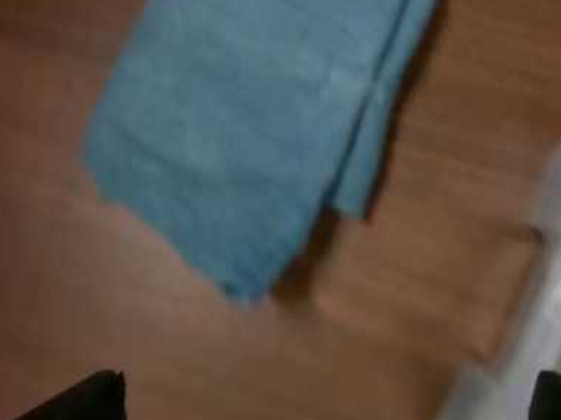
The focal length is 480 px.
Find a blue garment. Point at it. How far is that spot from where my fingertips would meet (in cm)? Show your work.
Where the fingertips would meet: pixel (328, 394), depth ≈ 9.5 cm
Blue garment: pixel (238, 128), depth ≈ 30.0 cm
Forward = object depth - fingertip depth = 30.0 - 9.5 = 20.5 cm
Right of the fingertips ≈ -5.9 cm
Down from the fingertips ≈ -9.6 cm
Total distance = √(forward² + right² + down²) = √(20.5² + (-5.9)² + (-9.6)²) = 23.4 cm
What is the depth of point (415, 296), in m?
0.333
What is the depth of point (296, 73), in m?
0.303
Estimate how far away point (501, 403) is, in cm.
19.9
